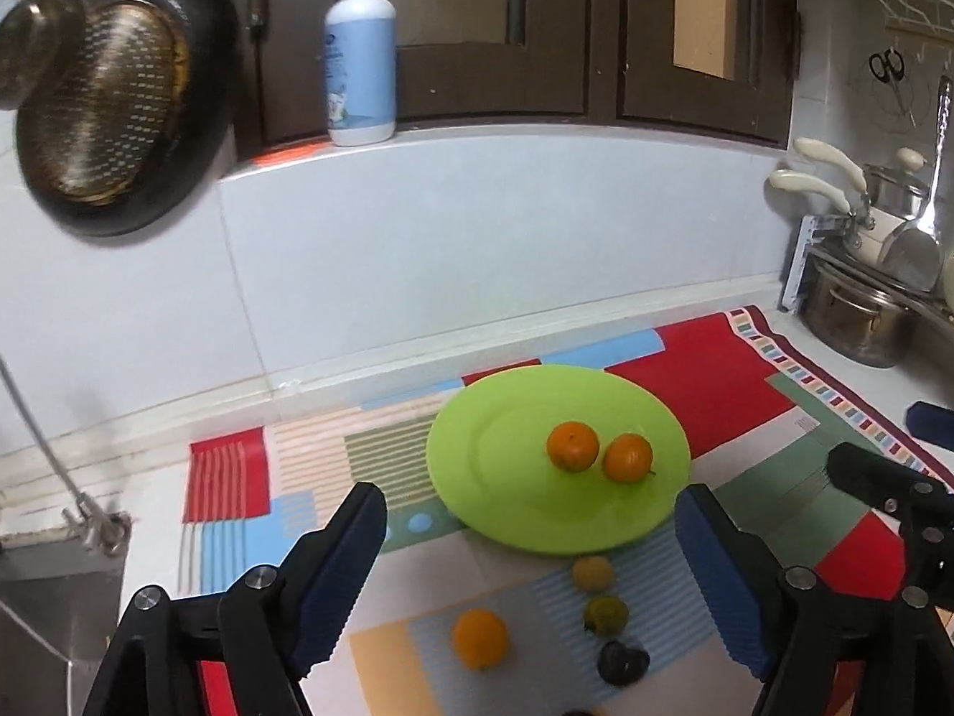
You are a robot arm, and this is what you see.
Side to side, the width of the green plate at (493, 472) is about 215 mm.
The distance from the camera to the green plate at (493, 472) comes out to 351 mm.
